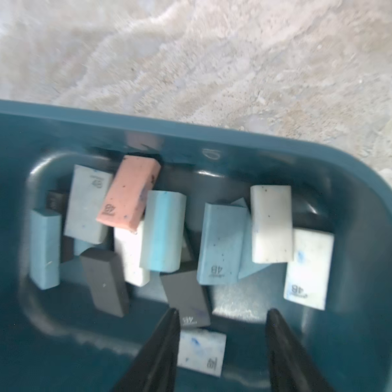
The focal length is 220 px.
**Question:** Relative to the fingertips, is the white eraser seen at (201, 351) or the black eraser seen at (186, 296) nearer?
**Answer:** The black eraser

